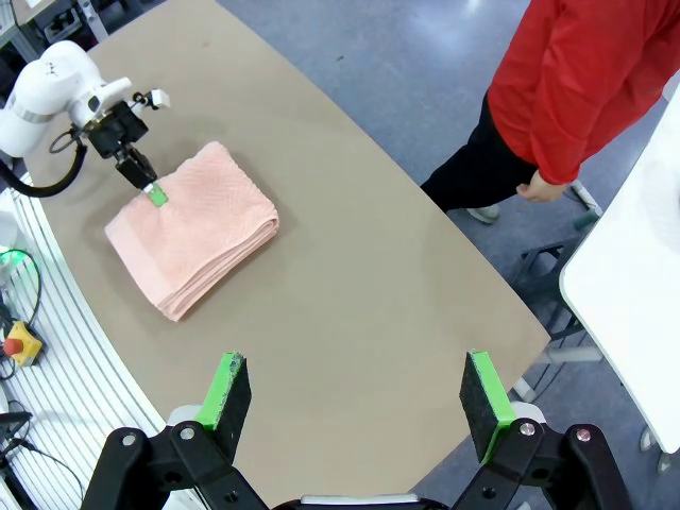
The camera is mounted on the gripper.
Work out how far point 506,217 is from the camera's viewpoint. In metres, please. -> 1.704
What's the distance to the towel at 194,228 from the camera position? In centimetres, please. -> 57.7
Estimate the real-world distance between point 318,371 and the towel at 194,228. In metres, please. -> 0.299
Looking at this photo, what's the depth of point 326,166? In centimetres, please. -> 67.9
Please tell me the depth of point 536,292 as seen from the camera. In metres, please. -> 1.322
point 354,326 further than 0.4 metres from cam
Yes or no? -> yes
